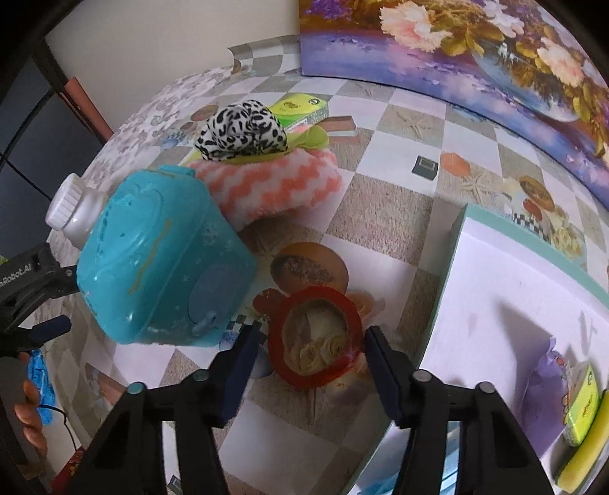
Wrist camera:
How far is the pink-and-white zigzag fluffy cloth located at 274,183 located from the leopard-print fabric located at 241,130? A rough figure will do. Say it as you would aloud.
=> Forty-four millimetres
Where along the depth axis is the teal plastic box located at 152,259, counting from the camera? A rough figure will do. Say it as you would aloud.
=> Seventy-two millimetres
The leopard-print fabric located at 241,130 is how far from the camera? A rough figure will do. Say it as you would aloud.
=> One hundred twenty millimetres
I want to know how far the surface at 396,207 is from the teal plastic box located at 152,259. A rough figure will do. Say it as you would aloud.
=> One hundred fifty-four millimetres
